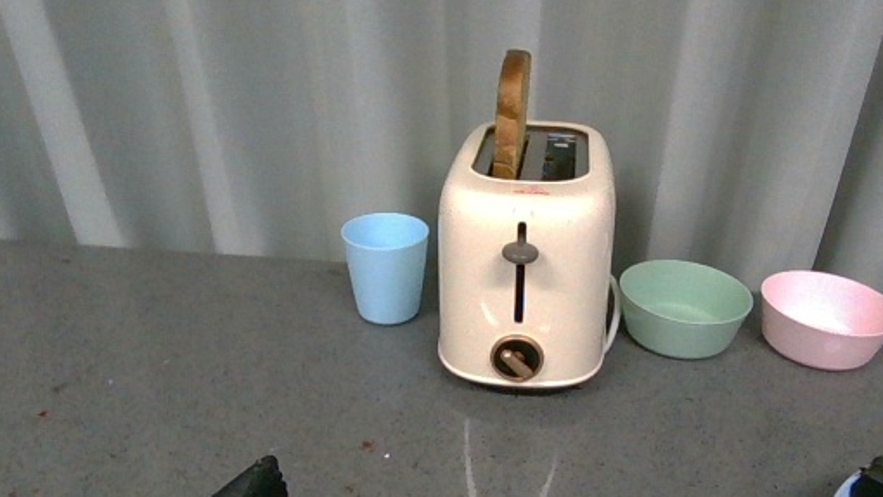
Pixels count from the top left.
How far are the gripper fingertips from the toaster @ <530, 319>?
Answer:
about 0.403 metres
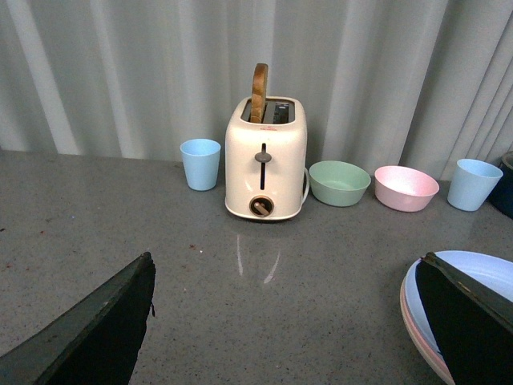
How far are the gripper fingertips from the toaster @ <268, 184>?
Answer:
about 0.400 metres
